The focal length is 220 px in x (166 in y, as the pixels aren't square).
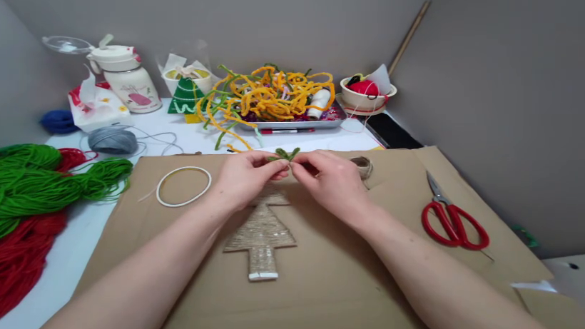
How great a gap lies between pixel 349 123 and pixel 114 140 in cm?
49.5

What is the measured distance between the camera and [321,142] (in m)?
0.491

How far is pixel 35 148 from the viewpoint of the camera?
0.315m

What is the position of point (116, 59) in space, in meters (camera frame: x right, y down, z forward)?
(-0.340, -0.267, 0.374)

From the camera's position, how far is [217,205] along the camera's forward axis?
25.2 cm

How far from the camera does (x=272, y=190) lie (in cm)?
36.8

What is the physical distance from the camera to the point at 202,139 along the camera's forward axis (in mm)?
457

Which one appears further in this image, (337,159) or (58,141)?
(58,141)

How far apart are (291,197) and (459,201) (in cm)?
28.9

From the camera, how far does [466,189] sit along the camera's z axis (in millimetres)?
429

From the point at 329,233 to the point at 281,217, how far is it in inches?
2.96

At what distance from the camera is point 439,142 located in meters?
0.498

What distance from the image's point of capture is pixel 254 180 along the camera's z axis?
0.893 ft

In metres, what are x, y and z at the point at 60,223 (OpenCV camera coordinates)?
(-0.327, 0.110, 0.306)

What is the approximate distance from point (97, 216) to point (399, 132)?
650 millimetres

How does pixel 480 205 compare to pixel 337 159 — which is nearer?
pixel 337 159

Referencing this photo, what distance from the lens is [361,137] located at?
1.697 ft

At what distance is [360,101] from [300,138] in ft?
0.629

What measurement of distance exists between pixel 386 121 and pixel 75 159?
27.70 inches

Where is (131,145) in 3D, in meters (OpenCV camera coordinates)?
(-0.298, -0.045, 0.387)

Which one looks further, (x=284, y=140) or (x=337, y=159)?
(x=284, y=140)
